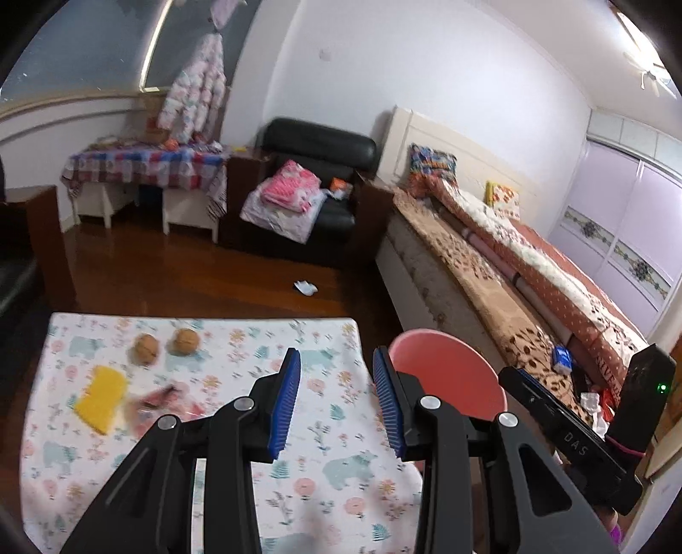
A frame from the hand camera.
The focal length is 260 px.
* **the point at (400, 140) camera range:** 163.6 cm
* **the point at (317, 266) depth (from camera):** 150.4 cm
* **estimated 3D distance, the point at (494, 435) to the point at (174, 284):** 129.7 cm
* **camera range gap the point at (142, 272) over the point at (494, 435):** 98.9 cm
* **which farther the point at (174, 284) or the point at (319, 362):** The point at (174, 284)
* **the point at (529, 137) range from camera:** 164.6 cm
